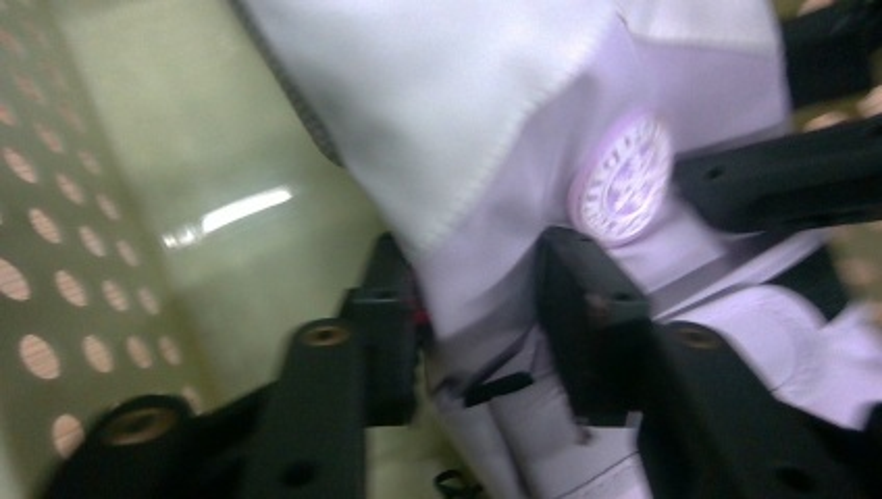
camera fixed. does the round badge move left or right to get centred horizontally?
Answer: Left
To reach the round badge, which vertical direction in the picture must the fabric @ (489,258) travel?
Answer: Up
